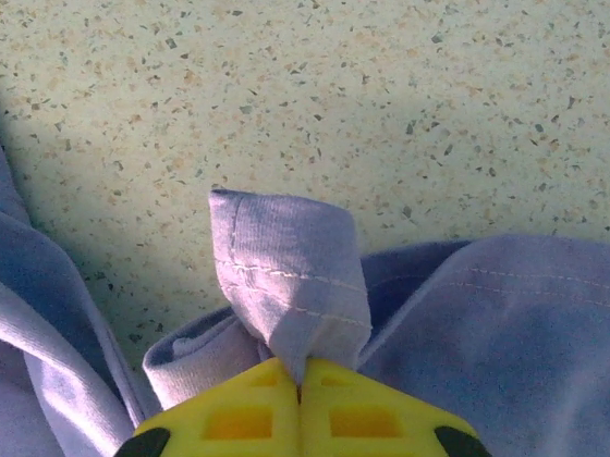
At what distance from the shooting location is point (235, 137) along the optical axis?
0.16 meters

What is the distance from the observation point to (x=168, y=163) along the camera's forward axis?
15.9 centimetres

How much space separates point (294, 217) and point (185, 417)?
0.04 metres

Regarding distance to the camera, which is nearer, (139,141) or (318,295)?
(318,295)

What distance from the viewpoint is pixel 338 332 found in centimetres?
9.1

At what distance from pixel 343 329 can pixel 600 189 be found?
0.409 feet

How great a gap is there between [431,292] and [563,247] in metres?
0.05

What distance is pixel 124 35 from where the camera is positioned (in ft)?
0.54

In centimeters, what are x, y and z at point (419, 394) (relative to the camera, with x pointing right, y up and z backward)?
(3.8, -5.5, -14.1)

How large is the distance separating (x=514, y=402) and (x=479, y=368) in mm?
15

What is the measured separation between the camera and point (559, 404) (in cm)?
13.9

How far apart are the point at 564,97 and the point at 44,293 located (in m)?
0.20

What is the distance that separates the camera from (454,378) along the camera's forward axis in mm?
142

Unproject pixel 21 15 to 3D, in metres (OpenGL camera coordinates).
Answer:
(-0.113, 0.085, -0.165)

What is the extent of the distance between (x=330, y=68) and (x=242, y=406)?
0.13 m

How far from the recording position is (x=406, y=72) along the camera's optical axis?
0.16m

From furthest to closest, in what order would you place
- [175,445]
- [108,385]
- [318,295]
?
[108,385] → [318,295] → [175,445]

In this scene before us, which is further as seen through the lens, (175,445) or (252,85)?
(252,85)

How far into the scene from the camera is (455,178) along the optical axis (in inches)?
6.21

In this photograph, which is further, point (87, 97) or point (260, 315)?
point (87, 97)

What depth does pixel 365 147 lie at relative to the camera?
159mm

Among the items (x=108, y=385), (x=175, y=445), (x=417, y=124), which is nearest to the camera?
(x=175, y=445)

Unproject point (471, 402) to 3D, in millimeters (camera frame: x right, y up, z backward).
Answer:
(54, -57, -140)
